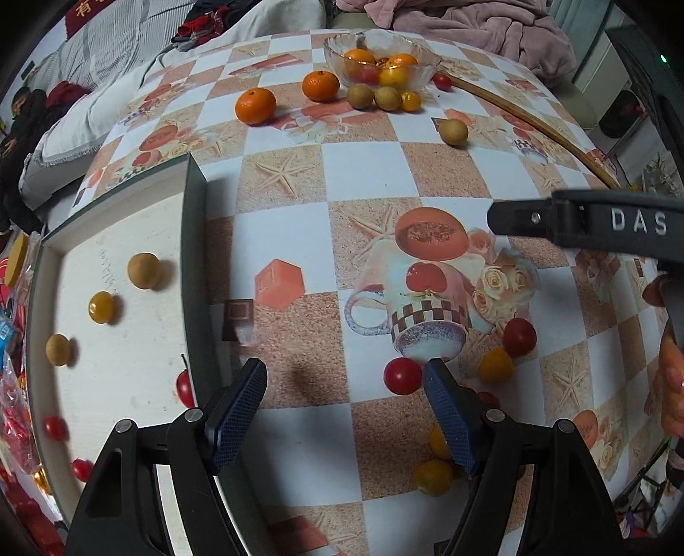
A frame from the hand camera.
Ranking point (528, 378) and point (196, 159) by distance from the camera, which comes out farther?
Answer:
Point (196, 159).
Compute the depth of the bench at (363, 171) in camera coordinates. Report lengths in mm.
Answer:
182 millimeters.
Depth reading at point (337, 489) in mm?
Answer:
118 millimeters.
Where along the depth axis is point (134, 202), counting from the camera in mm?
Answer:
160 millimeters.
Please give distance of point (196, 159) from the bench at (363, 171). Report lengths in mm.
Answer:
151 millimeters.
Under 300 millimeters from the camera, point (284, 320)?
Answer:
Yes.
Based on this photo, what's the distance between point (275, 357) and point (528, 378) in mm?
Answer:
163 millimeters.
Quick check: how far is point (134, 202) from point (462, 194) in mm?
Answer:
268 millimeters.
